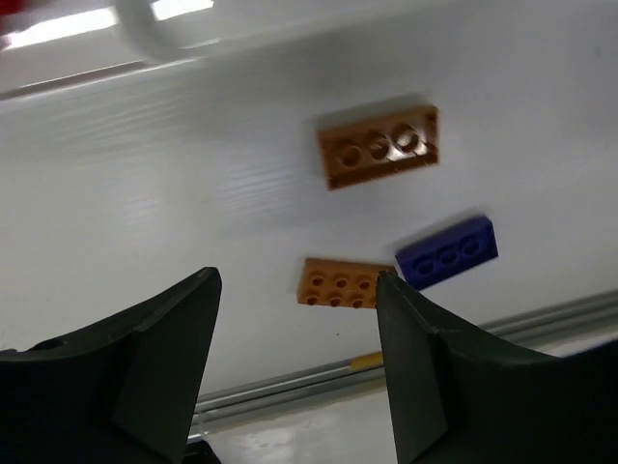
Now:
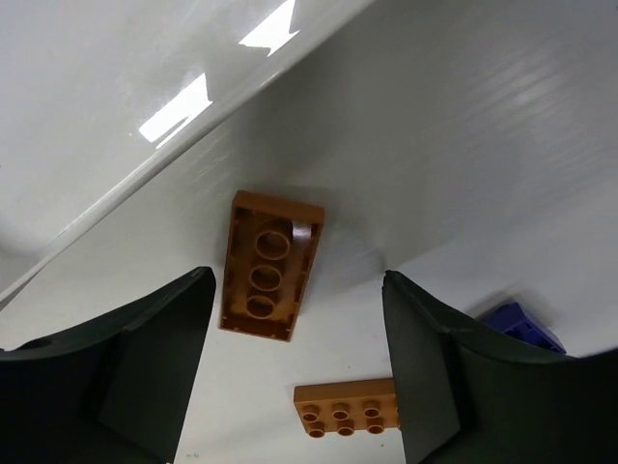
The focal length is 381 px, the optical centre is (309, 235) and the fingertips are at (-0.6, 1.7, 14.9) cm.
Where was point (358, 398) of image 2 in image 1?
[356, 274]
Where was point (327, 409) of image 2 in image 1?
[332, 278]
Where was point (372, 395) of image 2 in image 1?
[367, 272]
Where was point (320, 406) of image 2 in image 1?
[326, 274]
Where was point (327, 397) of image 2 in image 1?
[335, 268]
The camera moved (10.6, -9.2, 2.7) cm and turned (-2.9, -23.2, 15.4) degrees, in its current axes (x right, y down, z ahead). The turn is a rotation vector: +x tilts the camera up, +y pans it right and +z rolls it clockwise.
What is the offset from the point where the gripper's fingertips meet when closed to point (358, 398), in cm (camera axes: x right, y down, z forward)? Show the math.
Match in image 1: (356, 274)
Lens distortion: small
With the camera's turn undone = (356, 274) rotated by (2.9, 23.2, -15.4) degrees = (536, 220)
Parallax in x = 536 - 358 = 178 px
Pixels from centre = 536 - 309 = 227 px
Depth = (focal length * move right - pixels from centre * move ahead) / parallax = (381 * 10.6 - 227 * 2.7) / 178 = (4038.6 - 612.9) / 178 = 3425.7 / 178 = 19.2 cm
Right of the camera = (x - centre x) * depth / focal length = (358 - 309) * 19.2 / 381 = 2.5 cm
Down from the camera = (y - centre y) * depth / focal length = (398 - 235) * 19.2 / 381 = 8.2 cm
From the fingertips = (right, down, depth) - fingertips = (2.5, 8.2, 19.2) - (-0.6, 1.7, 14.9) = (3.1, 6.5, 4.3) cm
If I closed now, would that point be between the fingertips? no
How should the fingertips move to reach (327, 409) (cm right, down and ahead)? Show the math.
Match in image 1: (332, 278)
Lens distortion: small
With the camera's turn undone = (332, 278) rotated by (2.9, 23.2, -15.4) degrees = (508, 231)
Parallax in x = 508 - 327 = 181 px
Pixels from centre = 508 - 309 = 199 px
Depth = (focal length * move right - pixels from centre * move ahead) / parallax = (381 * 10.6 - 199 * 2.7) / 181 = (4038.6 - 537.3) / 181 = 3501.3 / 181 = 19.3 cm
Right of the camera = (x - centre x) * depth / focal length = (327 - 309) * 19.3 / 381 = 0.9 cm
Down from the camera = (y - centre y) * depth / focal length = (409 - 235) * 19.3 / 381 = 8.8 cm
From the fingertips = (right, down, depth) - fingertips = (0.9, 8.8, 19.3) - (-0.6, 1.7, 14.9) = (1.5, 7.1, 4.4) cm
If I closed now, would that point be between the fingertips? no
